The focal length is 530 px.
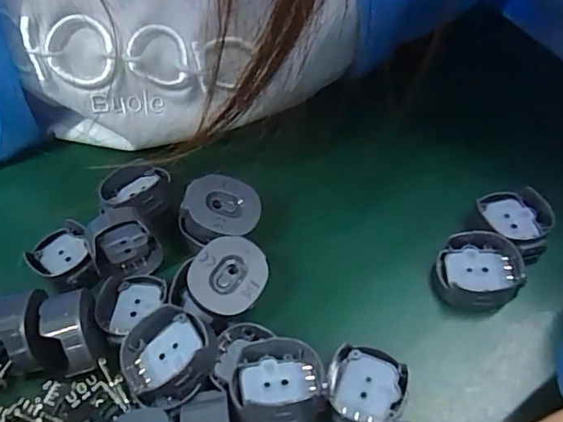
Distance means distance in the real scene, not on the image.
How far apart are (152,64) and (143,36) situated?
1.1 cm

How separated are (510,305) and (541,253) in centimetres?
2.4

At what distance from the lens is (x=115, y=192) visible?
214 millimetres

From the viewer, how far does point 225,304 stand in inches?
6.83

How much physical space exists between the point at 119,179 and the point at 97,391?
0.084 metres

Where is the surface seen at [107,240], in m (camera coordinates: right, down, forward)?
(-0.063, 0.011, 0.190)

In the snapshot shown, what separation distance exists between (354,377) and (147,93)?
0.141 m

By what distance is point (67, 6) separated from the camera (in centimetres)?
19.8

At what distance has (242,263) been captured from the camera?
0.597ft

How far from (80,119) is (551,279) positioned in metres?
0.208

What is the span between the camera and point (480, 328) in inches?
7.32

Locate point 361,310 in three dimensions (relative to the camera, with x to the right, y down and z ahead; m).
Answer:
(0.029, 0.037, 0.194)

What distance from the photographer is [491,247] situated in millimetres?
196

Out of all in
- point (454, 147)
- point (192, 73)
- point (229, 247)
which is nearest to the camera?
point (229, 247)

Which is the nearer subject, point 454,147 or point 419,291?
point 419,291

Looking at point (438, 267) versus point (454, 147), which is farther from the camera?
point (454, 147)

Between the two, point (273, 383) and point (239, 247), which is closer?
point (273, 383)

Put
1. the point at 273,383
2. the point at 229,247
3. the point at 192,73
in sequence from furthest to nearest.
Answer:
the point at 192,73
the point at 229,247
the point at 273,383

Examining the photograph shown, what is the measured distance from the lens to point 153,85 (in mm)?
220

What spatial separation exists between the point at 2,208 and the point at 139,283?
9.7 cm

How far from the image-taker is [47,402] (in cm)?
17.5

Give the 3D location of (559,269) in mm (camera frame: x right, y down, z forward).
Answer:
(99, 21, 192)

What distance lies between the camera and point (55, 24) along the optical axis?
200 mm
